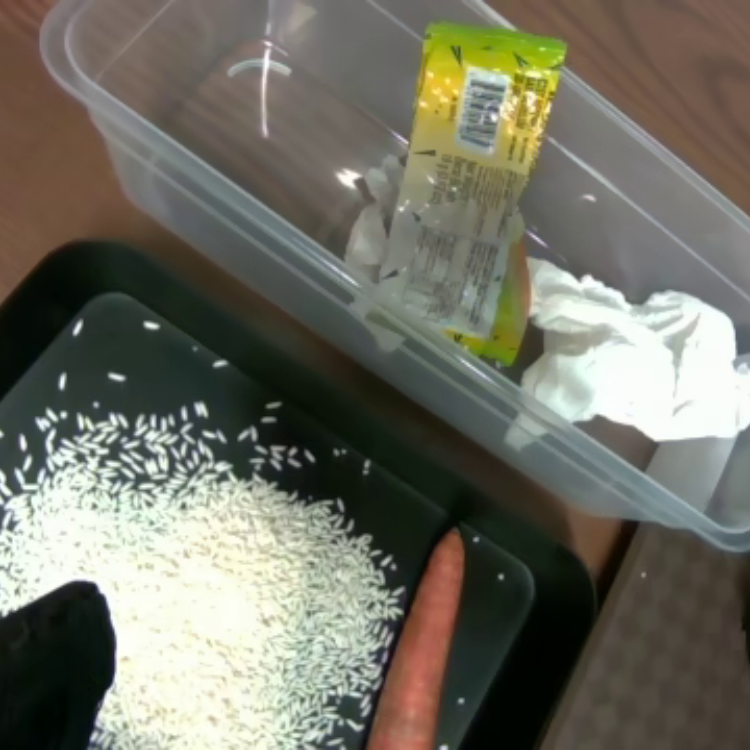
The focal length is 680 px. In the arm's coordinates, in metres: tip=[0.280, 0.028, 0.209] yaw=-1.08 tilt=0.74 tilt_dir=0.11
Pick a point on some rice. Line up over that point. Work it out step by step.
Rice: at (190, 563)
Spot straight below the gripper: (262, 554)
Gap right in the image ~ -0.029 m
Gap up in the image ~ -0.004 m
Image right, in the arm's axes = (cos(yaw), sin(yaw)) = (cos(-1.08), sin(-1.08)) = (0.471, -0.882)
Image up, in the arm's axes = (-sin(yaw), cos(yaw)) = (0.882, 0.471)
Move = gap right * image right + gap up * image up = -0.029 * (0.471, -0.882) + (-0.004) * (0.882, 0.471) = (-0.017, 0.024) m
Goal = tip + move = (0.280, 0.028) + (-0.017, 0.024) = (0.263, 0.052) m
Length of the move = sqrt((-0.017)**2 + 0.024**2) = 0.029 m
Lined up to begin with (within 0.02 m)? 0.029 >= 0.02, so no
